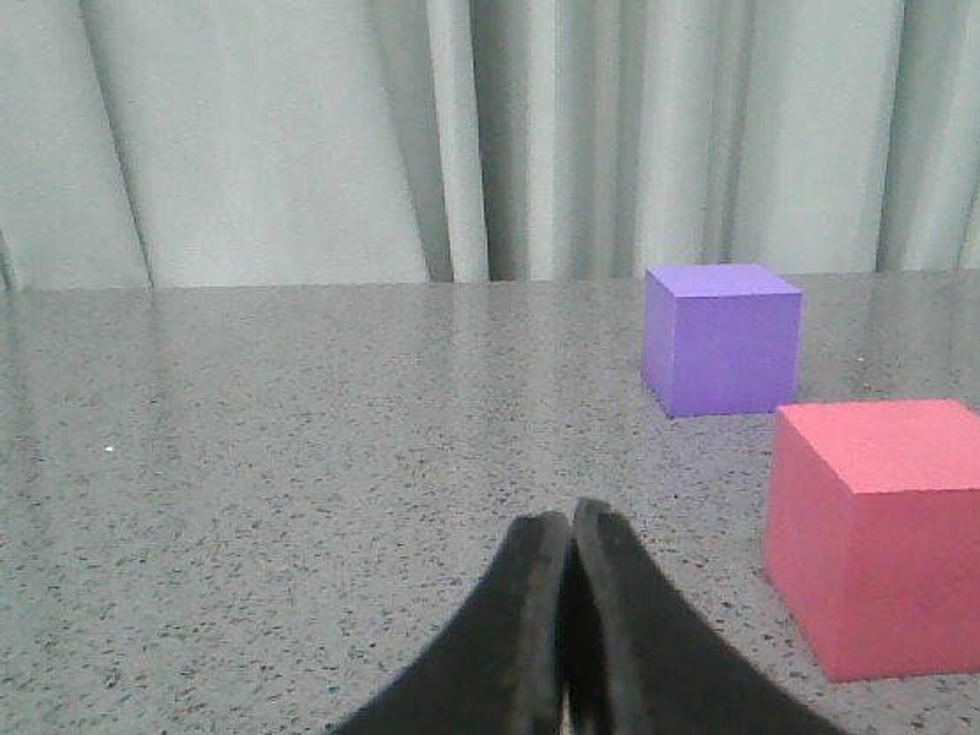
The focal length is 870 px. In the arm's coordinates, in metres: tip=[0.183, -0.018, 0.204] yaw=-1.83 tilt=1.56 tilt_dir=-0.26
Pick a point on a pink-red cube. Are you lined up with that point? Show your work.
Pink-red cube: at (915, 525)
Spot straight below the gripper: (563, 622)
Gap right in the image ≈ 0.095 m
Gap up in the image ≈ 0.104 m
Image right, in the arm's axes = (cos(yaw), sin(yaw)) = (cos(-1.83), sin(-1.83)) = (-0.256, -0.967)
Image up, in the arm's axes = (-sin(yaw), cos(yaw)) = (0.967, -0.256)
Move = gap right × image right + gap up × image up = 0.095 × (-0.256, -0.967) + 0.104 × (0.967, -0.256) = (0.076, -0.118) m
Goal = tip + move = (0.183, -0.018) + (0.076, -0.118) = (0.259, -0.136) m
Distance to move = √(0.076² + (-0.118)²) = 0.140 m
Lined up (within 0.02 m)? 0.140 ≥ 0.02, so no
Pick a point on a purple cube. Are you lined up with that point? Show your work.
Purple cube: at (719, 322)
Spot straight below the gripper: (563, 622)
Gap right in the image ≈ 0.075 m
Gap up in the image ≈ 0.288 m
Image right, in the arm's axes = (cos(yaw), sin(yaw)) = (cos(-1.83), sin(-1.83)) = (-0.256, -0.967)
Image up, in the arm's axes = (-sin(yaw), cos(yaw)) = (0.967, -0.256)
Move = gap right × image right + gap up × image up = 0.075 × (-0.256, -0.967) + 0.288 × (0.967, -0.256) = (0.259, -0.146) m
Goal = tip + move = (0.183, -0.018) + (0.259, -0.146) = (0.442, -0.164) m
Distance to move = √(0.259² + (-0.146)²) = 0.297 m
Lined up (within 0.02 m)? 0.297 ≥ 0.02, so no
